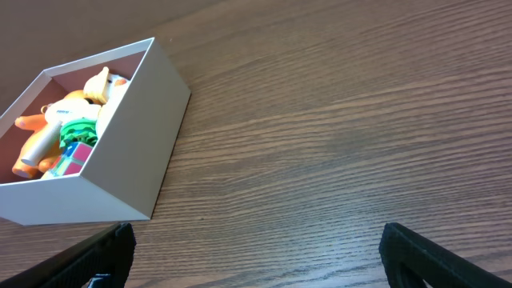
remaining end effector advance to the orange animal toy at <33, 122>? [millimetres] 217 millimetres
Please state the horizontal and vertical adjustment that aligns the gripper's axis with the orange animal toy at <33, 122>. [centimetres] 26.7 centimetres to the left; 3.5 centimetres down
